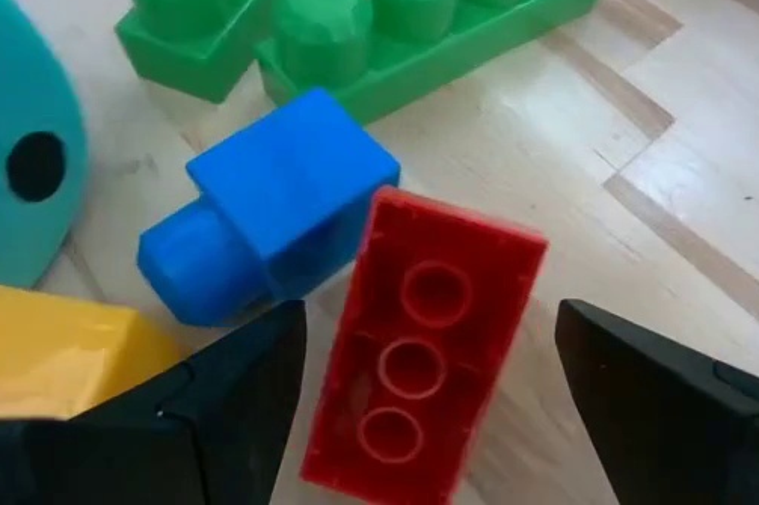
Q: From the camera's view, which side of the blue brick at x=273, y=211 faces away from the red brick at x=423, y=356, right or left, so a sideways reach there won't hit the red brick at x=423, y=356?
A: Left.
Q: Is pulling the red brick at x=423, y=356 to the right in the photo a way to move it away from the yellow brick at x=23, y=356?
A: Yes.
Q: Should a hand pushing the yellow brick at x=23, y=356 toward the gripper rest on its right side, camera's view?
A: No.
